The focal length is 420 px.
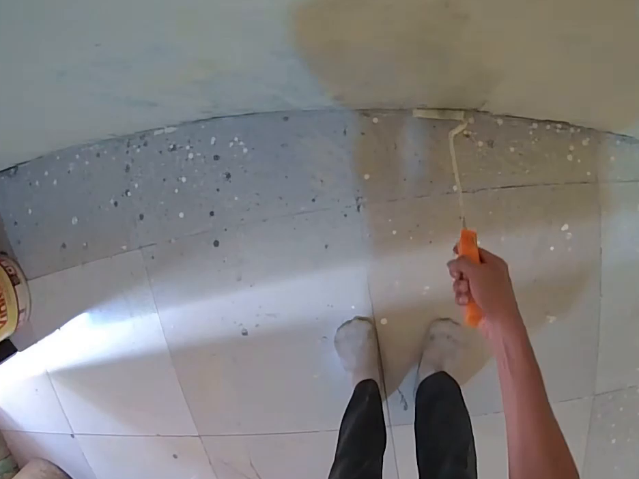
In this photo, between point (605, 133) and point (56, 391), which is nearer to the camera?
point (605, 133)

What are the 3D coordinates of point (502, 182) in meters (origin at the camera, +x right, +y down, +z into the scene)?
(0.419, -0.147, 0.908)

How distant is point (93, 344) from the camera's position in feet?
3.925

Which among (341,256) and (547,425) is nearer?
(547,425)

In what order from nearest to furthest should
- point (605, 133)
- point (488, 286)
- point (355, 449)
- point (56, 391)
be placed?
point (488, 286)
point (355, 449)
point (605, 133)
point (56, 391)

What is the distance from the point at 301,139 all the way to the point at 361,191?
0.186m

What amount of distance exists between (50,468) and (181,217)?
4.144 feet

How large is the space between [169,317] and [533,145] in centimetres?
104.7

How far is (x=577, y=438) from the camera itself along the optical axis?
38.95 inches

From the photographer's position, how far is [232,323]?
42.64 inches

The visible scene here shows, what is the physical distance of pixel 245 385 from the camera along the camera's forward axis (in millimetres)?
1101

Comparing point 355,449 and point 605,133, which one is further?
point 605,133

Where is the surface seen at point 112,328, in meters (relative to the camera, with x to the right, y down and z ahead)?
(-0.652, 0.247, 1.176)

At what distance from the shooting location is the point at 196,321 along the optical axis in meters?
1.102

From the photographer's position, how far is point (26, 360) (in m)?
1.260

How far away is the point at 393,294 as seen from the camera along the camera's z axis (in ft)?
3.279

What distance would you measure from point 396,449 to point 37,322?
1.258 meters

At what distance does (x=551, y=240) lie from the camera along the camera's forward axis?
3.032 ft

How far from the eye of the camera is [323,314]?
104.1 cm

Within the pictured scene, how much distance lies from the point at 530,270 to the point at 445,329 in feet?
0.862

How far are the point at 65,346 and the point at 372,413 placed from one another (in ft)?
3.498

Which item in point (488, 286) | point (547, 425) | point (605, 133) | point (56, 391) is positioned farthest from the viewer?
point (56, 391)

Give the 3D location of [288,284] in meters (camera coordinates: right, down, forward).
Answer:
(-0.077, 0.111, 1.041)
